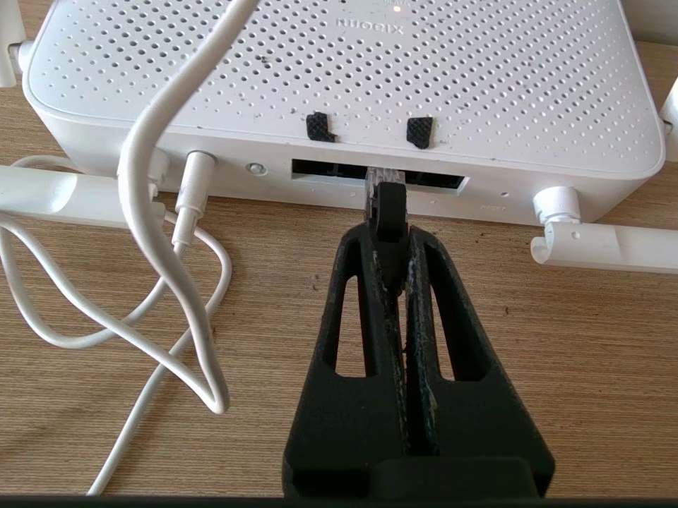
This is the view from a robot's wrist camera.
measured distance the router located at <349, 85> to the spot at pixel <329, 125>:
18 millimetres.
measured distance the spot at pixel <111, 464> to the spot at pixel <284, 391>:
52 millimetres.
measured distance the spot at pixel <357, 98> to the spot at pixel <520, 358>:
106 millimetres.
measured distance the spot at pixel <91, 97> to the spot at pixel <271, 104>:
53 millimetres.
